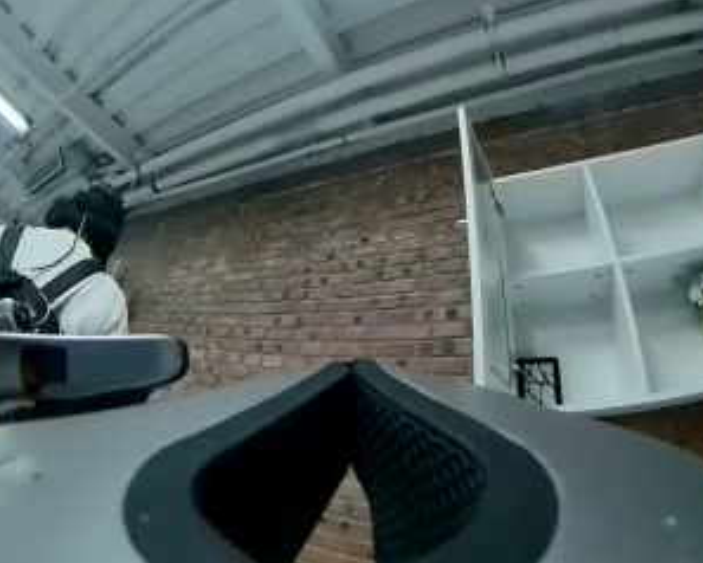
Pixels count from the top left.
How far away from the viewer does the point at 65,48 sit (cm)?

171cm

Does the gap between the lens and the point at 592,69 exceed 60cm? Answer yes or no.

yes

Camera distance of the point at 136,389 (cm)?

18cm

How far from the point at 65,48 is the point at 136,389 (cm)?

286cm

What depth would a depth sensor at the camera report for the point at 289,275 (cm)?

167cm

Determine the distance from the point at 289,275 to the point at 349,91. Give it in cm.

89cm

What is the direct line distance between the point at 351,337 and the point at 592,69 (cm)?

148cm

